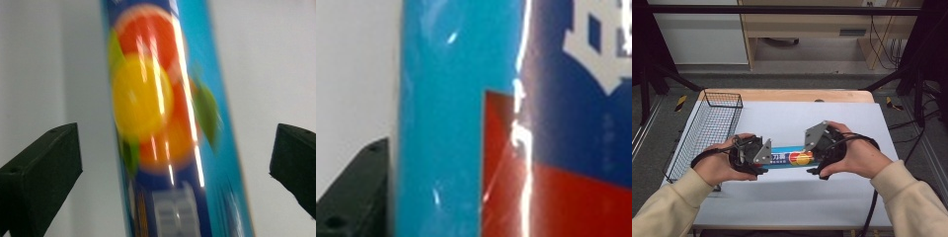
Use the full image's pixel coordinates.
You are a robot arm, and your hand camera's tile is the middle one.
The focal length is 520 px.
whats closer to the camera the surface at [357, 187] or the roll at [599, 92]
roll at [599, 92]
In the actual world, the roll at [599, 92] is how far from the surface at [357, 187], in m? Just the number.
0.042
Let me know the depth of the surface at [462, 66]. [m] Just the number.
0.068
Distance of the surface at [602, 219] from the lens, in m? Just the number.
0.060
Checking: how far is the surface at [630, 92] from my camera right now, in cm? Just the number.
6.2
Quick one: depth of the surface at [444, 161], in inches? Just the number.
2.7
